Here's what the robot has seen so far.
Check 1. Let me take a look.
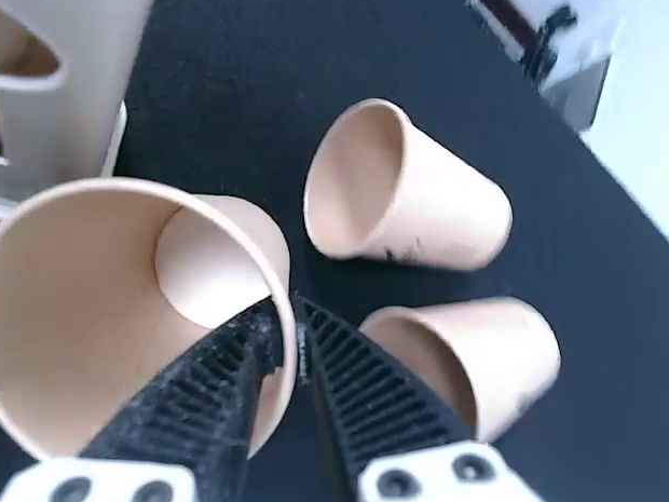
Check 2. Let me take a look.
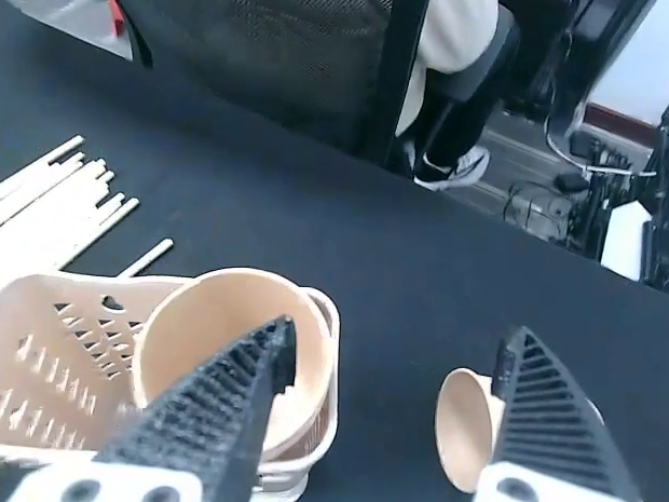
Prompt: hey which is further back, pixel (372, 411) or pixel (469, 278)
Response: pixel (469, 278)

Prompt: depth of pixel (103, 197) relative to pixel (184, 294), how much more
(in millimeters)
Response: 226

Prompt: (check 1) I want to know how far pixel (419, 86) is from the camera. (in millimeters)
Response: 331

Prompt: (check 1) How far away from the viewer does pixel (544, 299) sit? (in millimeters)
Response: 342

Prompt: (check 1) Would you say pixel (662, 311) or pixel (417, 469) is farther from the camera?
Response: pixel (662, 311)

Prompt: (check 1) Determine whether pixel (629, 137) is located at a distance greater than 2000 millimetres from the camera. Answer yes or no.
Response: No

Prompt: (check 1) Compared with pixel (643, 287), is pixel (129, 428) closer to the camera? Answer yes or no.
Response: Yes

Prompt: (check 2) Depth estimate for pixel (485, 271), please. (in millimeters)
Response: 432

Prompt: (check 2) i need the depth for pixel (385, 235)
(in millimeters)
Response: 440

